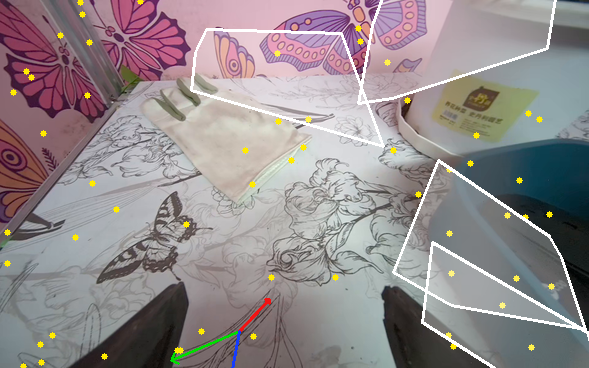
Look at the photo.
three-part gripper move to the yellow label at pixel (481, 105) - right by 18.2 centimeters, up by 6.0 centimeters, forward by 13.7 centimeters
